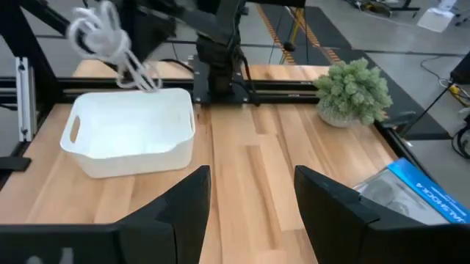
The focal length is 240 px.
Prompt: What is the lateral distance, with direction, from the gripper tips to the small green plant in inches?
Response: 8.5 to the right

Prompt: Quick check: fingertips to the small green plant, along the approach axis, how far in inches? Just the number.
Response: 13.9

Prompt: Would you say the shallow white plastic bin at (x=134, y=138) is left or right of the gripper?
Response: left

